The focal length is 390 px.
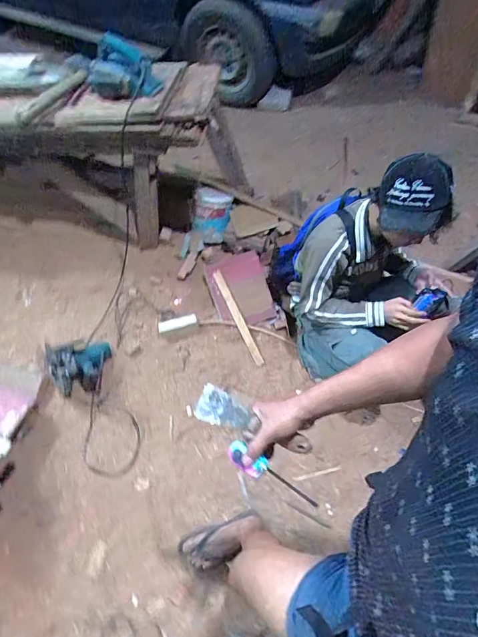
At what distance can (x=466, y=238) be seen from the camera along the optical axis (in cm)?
189.0

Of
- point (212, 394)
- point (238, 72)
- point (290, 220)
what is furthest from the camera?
point (238, 72)

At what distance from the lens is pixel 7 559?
1.133m

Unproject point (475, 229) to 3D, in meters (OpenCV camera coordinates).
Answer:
(1.163, -0.438, 1.903)

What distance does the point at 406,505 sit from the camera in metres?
0.332

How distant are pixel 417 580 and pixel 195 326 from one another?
1324mm

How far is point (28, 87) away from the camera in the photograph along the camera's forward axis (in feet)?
4.058

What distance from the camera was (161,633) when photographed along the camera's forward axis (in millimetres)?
1108

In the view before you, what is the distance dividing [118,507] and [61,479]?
21.0 cm

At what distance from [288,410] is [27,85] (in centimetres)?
131.9

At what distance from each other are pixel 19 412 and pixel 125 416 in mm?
340

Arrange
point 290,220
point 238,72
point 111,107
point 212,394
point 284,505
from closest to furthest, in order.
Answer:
point 212,394 < point 111,107 < point 284,505 < point 290,220 < point 238,72

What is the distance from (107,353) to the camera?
4.861 ft

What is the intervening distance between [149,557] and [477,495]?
1.233 m

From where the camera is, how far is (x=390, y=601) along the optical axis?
1.129ft

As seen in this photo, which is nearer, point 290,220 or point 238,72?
point 290,220

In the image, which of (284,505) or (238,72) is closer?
(284,505)

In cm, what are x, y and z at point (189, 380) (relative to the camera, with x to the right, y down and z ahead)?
(-19.0, 23.9, 148.0)

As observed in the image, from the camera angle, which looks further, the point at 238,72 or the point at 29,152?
the point at 238,72

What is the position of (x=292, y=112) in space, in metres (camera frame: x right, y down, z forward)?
(0.340, -1.321, 2.484)

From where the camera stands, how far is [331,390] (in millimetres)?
574

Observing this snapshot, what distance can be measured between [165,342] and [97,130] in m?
0.772

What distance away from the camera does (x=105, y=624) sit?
1116 millimetres
